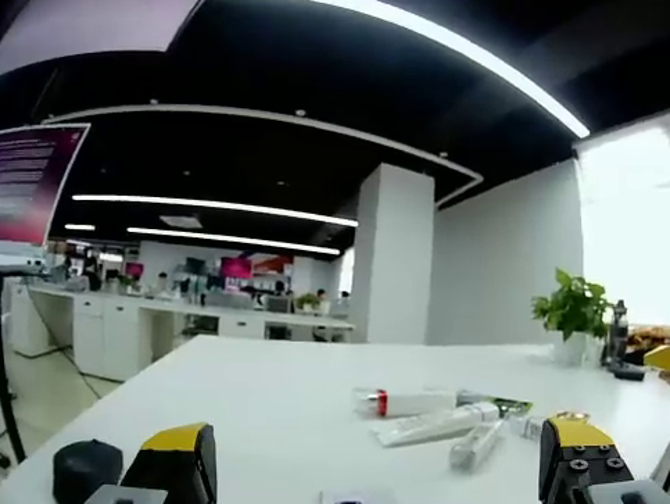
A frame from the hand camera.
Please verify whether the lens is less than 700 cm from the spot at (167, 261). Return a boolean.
true
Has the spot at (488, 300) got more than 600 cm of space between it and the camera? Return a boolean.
false
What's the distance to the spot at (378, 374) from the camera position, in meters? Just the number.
0.656
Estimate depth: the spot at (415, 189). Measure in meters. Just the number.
3.323
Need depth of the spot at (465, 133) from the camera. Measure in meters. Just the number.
2.637
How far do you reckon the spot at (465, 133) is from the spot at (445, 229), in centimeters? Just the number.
189.4
